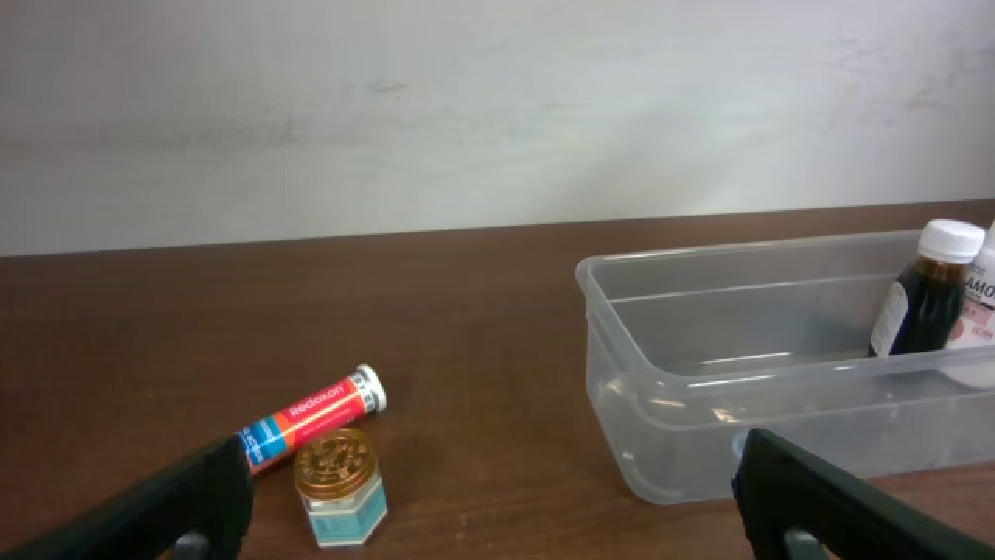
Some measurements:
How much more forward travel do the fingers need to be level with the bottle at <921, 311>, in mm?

Looks like 224 millimeters.

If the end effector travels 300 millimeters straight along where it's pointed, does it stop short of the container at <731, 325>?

no

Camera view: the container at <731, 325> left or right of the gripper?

My answer: right.

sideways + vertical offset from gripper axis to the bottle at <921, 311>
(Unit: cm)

Shift 28.5 centimeters right and 9.5 centimeters down.

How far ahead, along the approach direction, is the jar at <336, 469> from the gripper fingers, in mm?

Approx. 111 millimeters.

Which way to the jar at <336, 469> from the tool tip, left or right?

Confirmed: left.

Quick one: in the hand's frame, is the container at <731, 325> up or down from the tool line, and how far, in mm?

You'd move 120 millimeters down.

